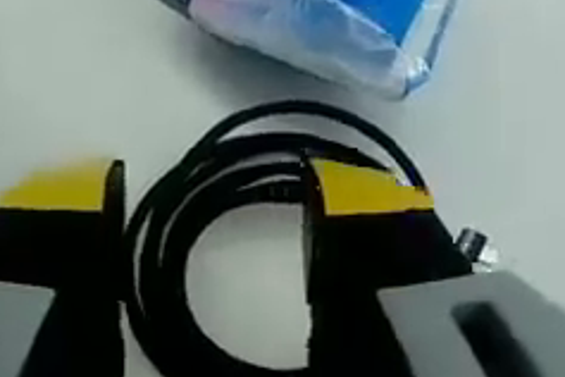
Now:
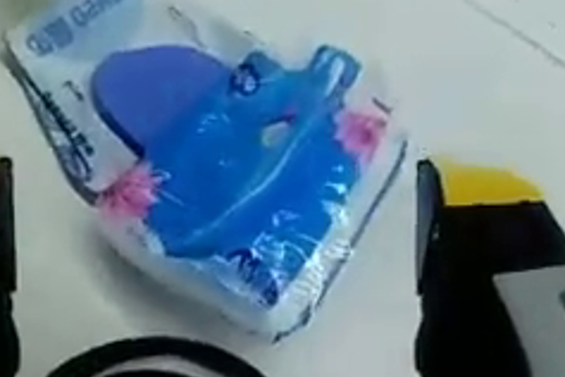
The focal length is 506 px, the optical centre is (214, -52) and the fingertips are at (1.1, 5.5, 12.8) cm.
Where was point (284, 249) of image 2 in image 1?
[385, 18]
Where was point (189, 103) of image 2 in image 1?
out of view
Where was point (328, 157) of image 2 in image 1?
out of view
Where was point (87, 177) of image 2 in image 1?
out of view
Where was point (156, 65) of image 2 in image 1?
out of view
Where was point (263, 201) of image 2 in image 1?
out of view
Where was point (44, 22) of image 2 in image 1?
out of view
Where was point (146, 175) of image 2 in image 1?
out of view
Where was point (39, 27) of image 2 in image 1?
out of view
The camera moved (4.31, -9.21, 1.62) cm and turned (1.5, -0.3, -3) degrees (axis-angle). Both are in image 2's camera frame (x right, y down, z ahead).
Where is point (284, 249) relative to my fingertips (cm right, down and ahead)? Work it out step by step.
Match in image 1: (385, 18)
Lens distortion: too large to triangulate
Depth ≈ 18.0 cm
Right of the camera ≈ 2.9 cm
Down from the camera ≈ 12.4 cm
Offset = (right, down, depth) − fingertips = (2.9, 12.4, 18.0) − (1.1, 5.5, 12.8) = (1.8, 6.9, 5.2) cm
If I closed now, would that point be between the fingertips? no
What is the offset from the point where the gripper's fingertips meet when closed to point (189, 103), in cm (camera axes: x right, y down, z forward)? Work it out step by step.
Match in image 1: out of view, so can't triangulate
Depth ≈ 26.4 cm
Right of the camera ≈ -1.4 cm
Down from the camera ≈ 8.4 cm
Offset = (right, down, depth) − fingertips = (-1.4, 8.4, 26.4) − (1.1, 5.5, 12.8) = (-2.5, 2.9, 13.6) cm
If I closed now, would that point be between the fingertips? no
